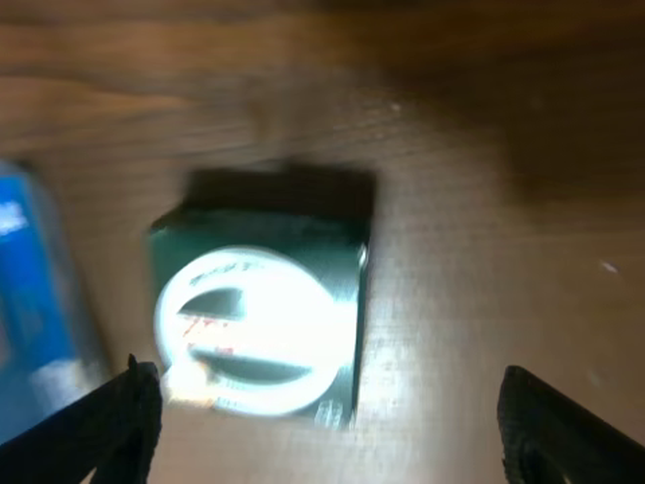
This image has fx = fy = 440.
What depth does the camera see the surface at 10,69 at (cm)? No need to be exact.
The surface at 10,69 lies at roughly 14 cm from the camera.
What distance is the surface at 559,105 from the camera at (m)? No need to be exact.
In this image, the depth of the surface at 559,105 is roughly 0.12 m.
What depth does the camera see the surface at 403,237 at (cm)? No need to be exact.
Along the camera's viewing axis, the surface at 403,237 is 14 cm out.
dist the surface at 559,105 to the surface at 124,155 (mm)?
The straight-line distance between the surface at 559,105 and the surface at 124,155 is 132 mm.
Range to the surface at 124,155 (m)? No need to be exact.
From where the picture was taken, the surface at 124,155 is about 0.14 m away.
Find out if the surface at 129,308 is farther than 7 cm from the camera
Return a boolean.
True
